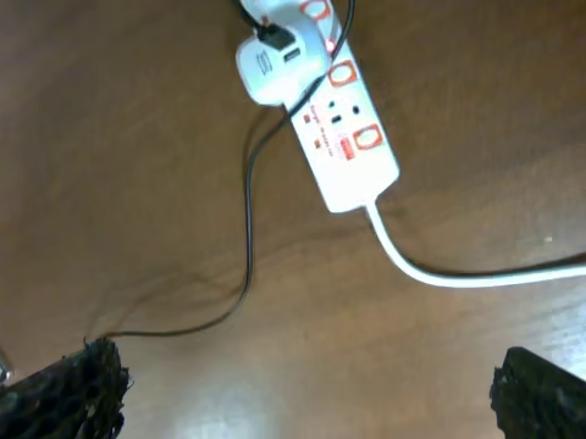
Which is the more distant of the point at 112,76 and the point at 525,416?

the point at 112,76

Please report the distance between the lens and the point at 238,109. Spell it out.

thirty-seven centimetres

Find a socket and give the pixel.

347,145

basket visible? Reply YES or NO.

NO

